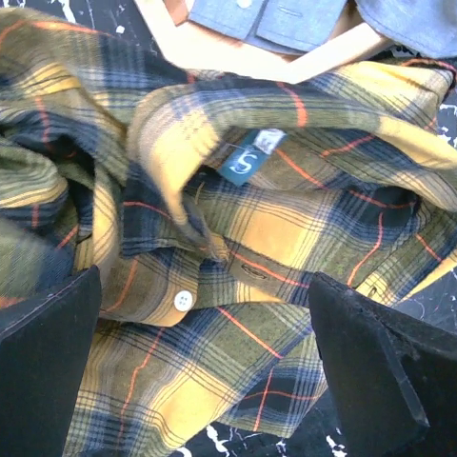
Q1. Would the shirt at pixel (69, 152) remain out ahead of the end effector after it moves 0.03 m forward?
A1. yes

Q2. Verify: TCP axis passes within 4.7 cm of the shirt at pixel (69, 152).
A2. no

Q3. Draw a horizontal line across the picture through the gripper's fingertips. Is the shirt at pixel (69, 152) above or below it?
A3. above

